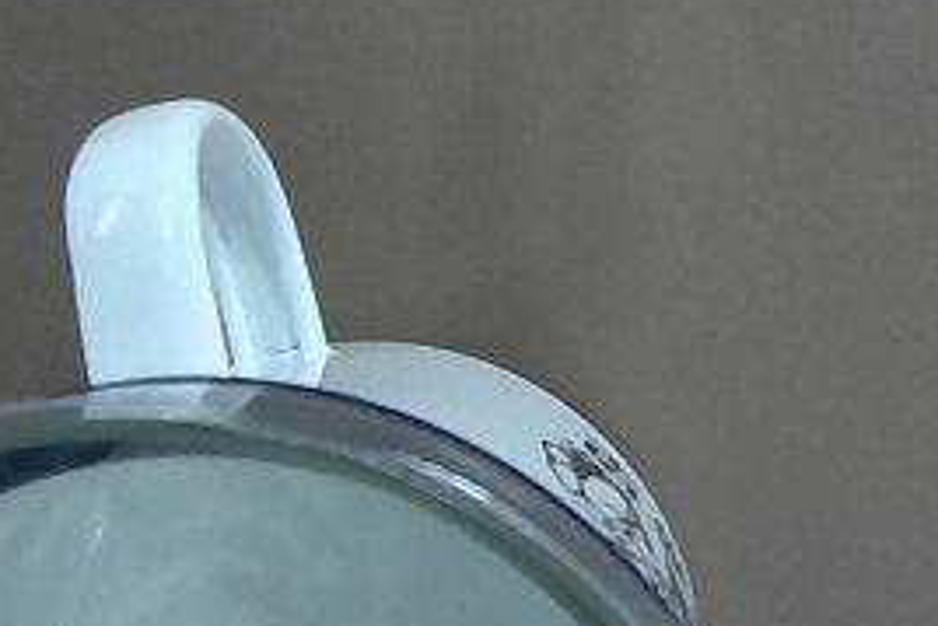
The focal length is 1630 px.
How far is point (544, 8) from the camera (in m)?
0.252
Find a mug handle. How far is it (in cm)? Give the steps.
Location: (194, 285)
Edge pixels: (169, 101), (209, 375)
Size in pixels = √((209 − 169)² + (375 − 101)²) = 277 px
Real size ≈ 3.2 cm
Distance from the camera = focal length × real size / size in pixels = 1630 × 3.2 / 277 = 18.8 cm
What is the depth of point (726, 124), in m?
0.250
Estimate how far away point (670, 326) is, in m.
0.249
